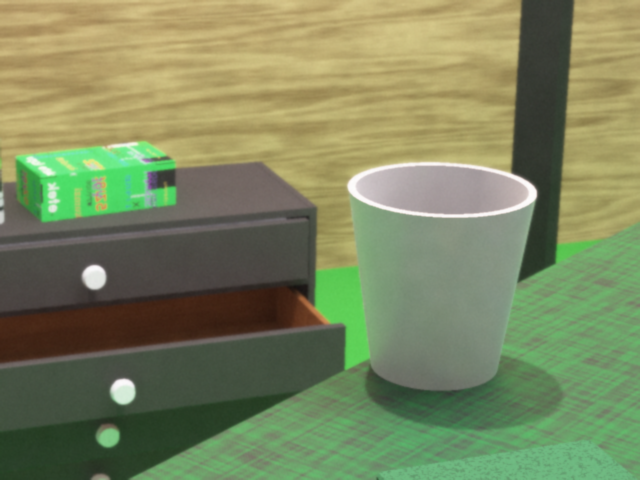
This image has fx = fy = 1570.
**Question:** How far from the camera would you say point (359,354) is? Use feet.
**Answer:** 8.9 ft

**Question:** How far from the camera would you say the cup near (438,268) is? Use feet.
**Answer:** 2.2 ft

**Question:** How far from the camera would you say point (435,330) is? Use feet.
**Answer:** 2.3 ft

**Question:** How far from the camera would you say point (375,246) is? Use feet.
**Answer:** 2.3 ft

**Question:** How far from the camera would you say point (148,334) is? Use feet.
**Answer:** 6.6 ft

